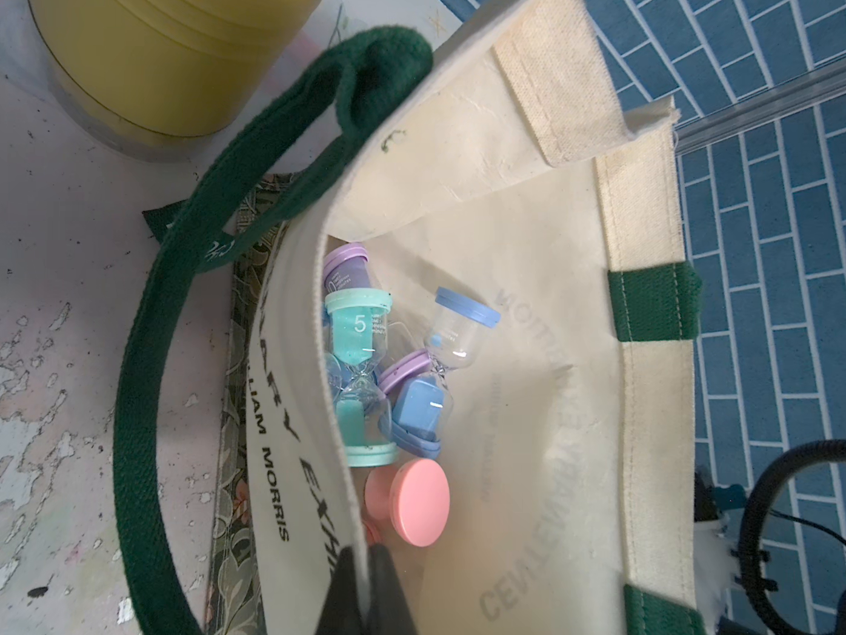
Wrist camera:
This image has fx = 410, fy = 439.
Operator: In the direction the gripper is pointing, how far off is the green handle strap?
Robot: about 1.8 in
Operator: Relative to the gripper, where exactly is the canvas bag near (x=468, y=176): left/right, above/below, ahead/behind?
Robot: right by 1.9 in, up by 2.0 in and forward by 5.6 in
Operator: How much do I need to move up or down, in my own frame, to center the gripper on the green handle strap?
Robot: up by 3.6 in
